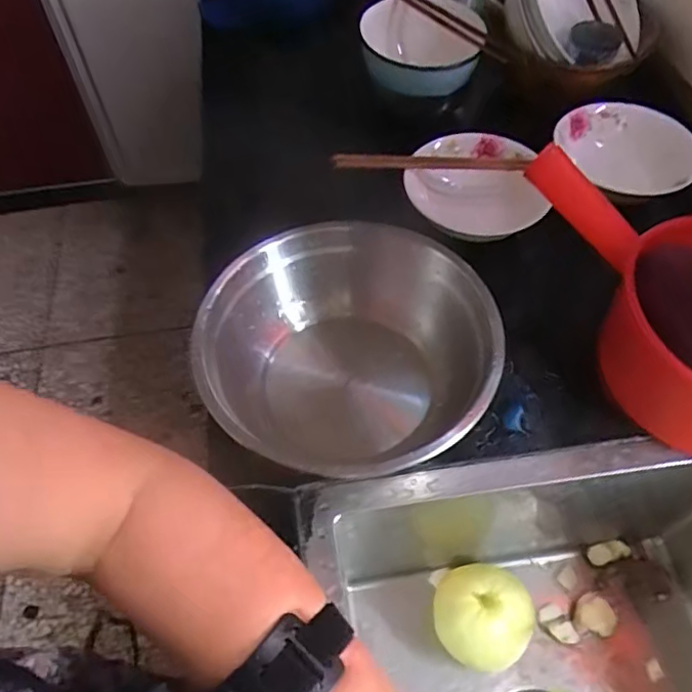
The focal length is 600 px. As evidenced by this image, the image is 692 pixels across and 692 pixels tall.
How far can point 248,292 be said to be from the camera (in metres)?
0.514

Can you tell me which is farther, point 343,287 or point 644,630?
point 644,630

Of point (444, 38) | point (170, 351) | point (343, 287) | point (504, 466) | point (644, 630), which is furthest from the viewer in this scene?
point (170, 351)

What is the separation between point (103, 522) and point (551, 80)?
0.673m

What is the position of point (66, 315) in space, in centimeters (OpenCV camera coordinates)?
(-69.1, -7.5, 147.6)

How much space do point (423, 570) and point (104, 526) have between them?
0.441 metres

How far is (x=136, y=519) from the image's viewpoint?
0.258 m

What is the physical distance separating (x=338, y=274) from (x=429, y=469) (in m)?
0.185

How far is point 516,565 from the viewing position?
63.2cm

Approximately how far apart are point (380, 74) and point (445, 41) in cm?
18.5

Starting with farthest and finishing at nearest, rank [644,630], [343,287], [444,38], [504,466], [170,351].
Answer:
[170,351] > [444,38] > [644,630] > [343,287] > [504,466]

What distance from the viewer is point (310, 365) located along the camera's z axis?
51.4 cm

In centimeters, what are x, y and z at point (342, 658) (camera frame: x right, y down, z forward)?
(-0.2, 14.0, 26.7)

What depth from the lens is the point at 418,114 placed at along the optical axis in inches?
27.36

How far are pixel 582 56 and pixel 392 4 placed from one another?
225 millimetres

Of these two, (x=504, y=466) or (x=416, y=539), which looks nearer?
(x=504, y=466)

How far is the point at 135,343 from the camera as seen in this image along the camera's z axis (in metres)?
1.437

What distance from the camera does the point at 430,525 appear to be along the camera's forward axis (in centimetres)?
52.3

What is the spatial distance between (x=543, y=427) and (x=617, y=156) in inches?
14.86

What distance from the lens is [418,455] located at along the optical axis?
401mm

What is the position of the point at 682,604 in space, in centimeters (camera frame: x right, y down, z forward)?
(33.1, 25.4, 58.9)

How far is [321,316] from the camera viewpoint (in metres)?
0.553

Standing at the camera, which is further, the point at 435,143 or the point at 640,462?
the point at 435,143
